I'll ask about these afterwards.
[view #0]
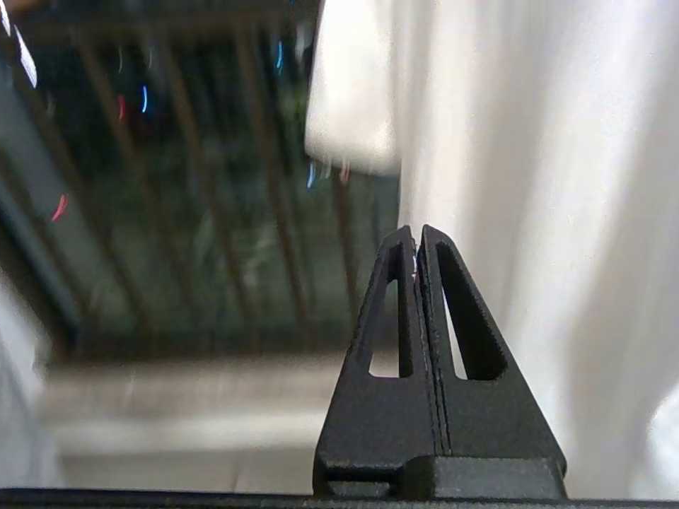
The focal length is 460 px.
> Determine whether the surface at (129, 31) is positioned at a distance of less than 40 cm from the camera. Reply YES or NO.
NO.
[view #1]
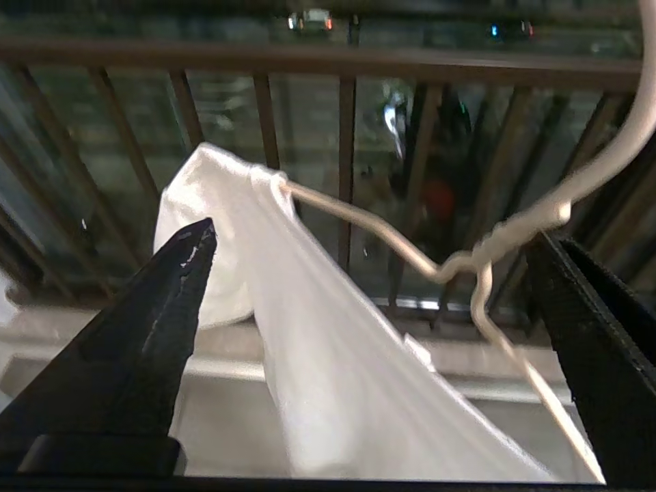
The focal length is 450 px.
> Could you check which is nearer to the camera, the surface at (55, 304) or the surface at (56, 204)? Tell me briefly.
Closer: the surface at (56, 204)
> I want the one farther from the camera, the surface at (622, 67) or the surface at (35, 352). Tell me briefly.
the surface at (35, 352)
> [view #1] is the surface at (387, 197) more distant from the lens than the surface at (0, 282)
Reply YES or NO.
NO.
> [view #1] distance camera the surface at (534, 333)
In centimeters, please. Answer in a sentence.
It's 115.5 cm away.
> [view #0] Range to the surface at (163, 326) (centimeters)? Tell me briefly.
Close to 127.1 cm.
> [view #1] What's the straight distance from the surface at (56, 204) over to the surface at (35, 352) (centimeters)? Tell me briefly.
approx 52.5 cm
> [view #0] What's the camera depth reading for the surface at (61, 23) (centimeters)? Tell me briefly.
Approximately 77.9 cm.
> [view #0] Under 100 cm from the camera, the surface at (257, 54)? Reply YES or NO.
YES.
